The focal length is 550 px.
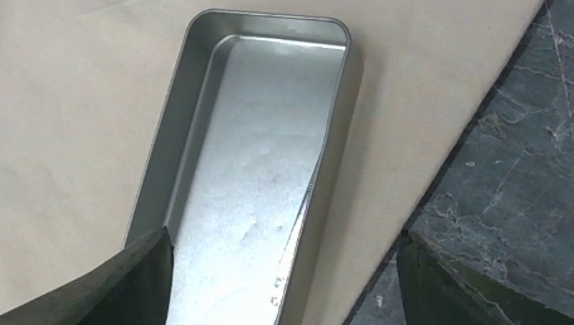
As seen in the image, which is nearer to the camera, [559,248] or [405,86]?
[559,248]

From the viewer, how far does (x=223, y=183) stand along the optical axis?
28.4 cm

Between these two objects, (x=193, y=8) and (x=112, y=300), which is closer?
(x=112, y=300)

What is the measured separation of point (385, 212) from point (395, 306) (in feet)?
0.141

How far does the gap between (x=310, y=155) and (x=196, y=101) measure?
2.88 inches

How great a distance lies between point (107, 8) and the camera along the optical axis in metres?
0.336

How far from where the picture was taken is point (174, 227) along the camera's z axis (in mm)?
287

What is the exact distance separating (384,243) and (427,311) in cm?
13.2

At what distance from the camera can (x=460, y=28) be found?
10.26 inches

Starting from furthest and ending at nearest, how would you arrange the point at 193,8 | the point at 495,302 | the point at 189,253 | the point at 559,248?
the point at 193,8
the point at 189,253
the point at 559,248
the point at 495,302

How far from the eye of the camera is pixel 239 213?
0.907 ft

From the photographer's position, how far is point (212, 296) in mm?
271

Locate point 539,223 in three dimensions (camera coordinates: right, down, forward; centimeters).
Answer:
(10.9, 2.6, 23.2)

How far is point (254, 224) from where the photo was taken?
272mm

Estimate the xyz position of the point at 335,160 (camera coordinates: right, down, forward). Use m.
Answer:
(0.023, -0.001, 0.261)

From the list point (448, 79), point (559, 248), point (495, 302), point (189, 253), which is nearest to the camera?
point (495, 302)

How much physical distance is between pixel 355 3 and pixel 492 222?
129 mm

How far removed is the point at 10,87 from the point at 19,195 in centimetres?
7.3

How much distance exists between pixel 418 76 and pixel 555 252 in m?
0.100

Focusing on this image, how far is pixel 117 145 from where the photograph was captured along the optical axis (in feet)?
1.020

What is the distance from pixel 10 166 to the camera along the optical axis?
1.094ft

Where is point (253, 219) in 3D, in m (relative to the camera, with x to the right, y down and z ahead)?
(-0.017, 0.029, 0.273)

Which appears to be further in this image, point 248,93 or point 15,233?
point 15,233
